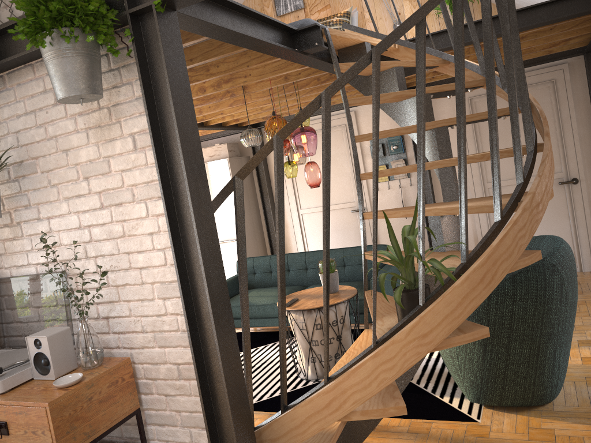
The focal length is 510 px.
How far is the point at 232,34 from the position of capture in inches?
97.5

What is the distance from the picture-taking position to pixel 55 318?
8.00 feet

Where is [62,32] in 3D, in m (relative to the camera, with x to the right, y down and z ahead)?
(-0.85, -0.61, 1.86)

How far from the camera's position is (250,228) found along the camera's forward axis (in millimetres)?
7095

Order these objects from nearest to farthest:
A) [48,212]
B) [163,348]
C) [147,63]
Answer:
[147,63] < [163,348] < [48,212]

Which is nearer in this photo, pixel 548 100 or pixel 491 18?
pixel 491 18

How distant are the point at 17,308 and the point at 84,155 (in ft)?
3.01

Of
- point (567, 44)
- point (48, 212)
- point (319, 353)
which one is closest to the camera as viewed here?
point (48, 212)

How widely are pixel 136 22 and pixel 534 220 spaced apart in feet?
6.03

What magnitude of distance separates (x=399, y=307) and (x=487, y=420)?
1353 mm

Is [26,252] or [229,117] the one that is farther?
[229,117]

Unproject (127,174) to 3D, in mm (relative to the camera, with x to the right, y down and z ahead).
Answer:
(-715, -108, 2182)

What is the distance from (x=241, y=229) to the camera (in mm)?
2193

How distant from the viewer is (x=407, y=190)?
21.2 feet

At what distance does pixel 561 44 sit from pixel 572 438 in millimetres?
3555

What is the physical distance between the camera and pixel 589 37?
4.67 metres

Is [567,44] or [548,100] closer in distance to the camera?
[567,44]

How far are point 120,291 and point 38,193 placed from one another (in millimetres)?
636

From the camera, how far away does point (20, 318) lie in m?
2.55

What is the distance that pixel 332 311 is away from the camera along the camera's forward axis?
3.92 metres

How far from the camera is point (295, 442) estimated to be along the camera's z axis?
6.95 ft

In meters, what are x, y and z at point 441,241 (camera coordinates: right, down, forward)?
(0.75, 0.21, 2.61)

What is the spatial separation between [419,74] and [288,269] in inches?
151
